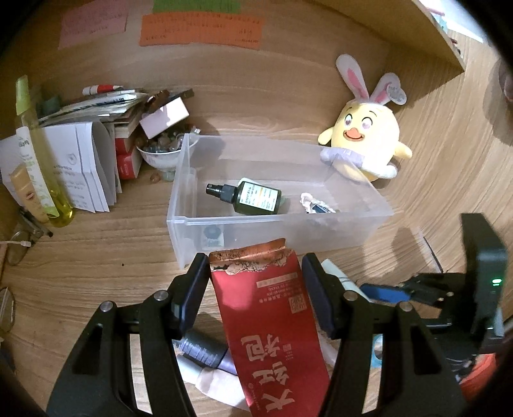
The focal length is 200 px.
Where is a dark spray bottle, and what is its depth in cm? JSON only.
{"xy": [253, 200], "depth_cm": 23.1}
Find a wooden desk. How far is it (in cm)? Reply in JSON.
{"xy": [96, 257], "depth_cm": 17.1}
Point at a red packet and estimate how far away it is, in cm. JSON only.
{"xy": [272, 324], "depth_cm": 9.5}
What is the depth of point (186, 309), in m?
0.071
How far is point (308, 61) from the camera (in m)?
0.301
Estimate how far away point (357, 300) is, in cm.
7.0
